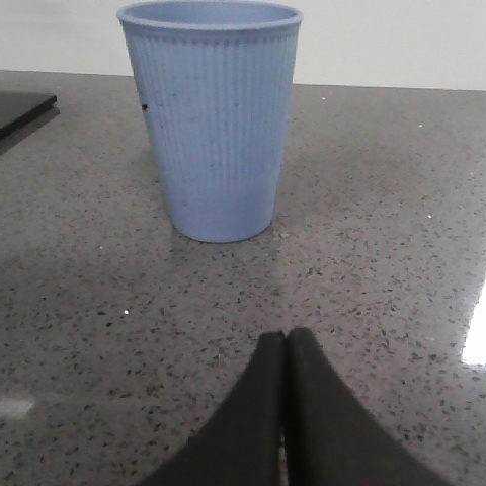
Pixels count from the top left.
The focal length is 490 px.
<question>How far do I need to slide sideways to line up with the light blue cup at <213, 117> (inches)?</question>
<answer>Probably 1.3 inches left.</answer>
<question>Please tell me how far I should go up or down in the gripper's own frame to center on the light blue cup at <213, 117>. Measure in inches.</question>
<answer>1.7 inches up in the wrist view.</answer>
